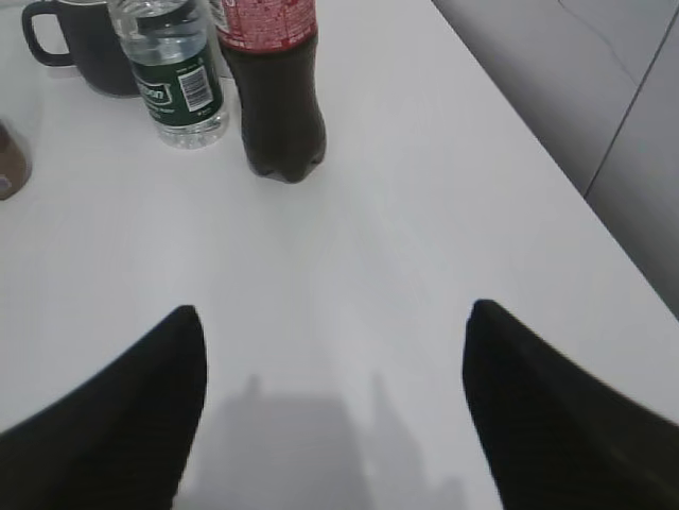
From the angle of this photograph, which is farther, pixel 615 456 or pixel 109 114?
pixel 109 114

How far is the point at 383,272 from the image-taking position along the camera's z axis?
31.7cm

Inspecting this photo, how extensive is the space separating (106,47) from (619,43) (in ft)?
1.17

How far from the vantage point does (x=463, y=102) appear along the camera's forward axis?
0.41 metres

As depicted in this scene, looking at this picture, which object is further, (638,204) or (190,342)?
(638,204)

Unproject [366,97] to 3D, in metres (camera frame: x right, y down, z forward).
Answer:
(0.019, -0.110, 0.415)

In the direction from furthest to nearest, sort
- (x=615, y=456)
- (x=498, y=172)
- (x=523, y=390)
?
(x=498, y=172), (x=523, y=390), (x=615, y=456)

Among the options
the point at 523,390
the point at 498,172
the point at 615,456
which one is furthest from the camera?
the point at 498,172

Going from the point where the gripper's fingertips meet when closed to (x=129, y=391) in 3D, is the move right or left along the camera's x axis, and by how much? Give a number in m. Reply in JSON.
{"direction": "left", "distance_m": 0.033}

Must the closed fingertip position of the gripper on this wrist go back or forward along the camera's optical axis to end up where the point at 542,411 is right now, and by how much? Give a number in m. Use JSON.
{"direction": "back", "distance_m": 0.039}

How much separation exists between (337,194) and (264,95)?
9.9 cm

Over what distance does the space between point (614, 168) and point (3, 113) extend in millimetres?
468

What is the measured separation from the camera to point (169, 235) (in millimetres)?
337

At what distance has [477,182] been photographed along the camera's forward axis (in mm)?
359

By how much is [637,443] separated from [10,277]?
35.0 cm

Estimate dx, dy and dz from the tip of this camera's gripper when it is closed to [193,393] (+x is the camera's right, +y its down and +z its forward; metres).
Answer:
(-0.031, 0.008, -0.009)

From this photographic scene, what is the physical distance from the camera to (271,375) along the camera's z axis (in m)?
0.28

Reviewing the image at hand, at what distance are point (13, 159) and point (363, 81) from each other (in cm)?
26.2

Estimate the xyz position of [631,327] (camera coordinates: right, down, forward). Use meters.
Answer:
(0.163, 0.052, 0.295)

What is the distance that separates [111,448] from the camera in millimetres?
76

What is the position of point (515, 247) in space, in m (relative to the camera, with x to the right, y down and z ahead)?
(0.108, 0.007, 0.326)

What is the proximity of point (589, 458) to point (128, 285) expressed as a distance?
29.6 cm

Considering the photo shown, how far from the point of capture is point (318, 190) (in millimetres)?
356

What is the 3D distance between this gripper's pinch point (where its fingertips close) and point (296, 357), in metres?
0.17

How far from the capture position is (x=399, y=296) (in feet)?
1.00

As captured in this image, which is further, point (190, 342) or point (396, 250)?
point (396, 250)

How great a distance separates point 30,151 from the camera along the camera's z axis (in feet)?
1.27
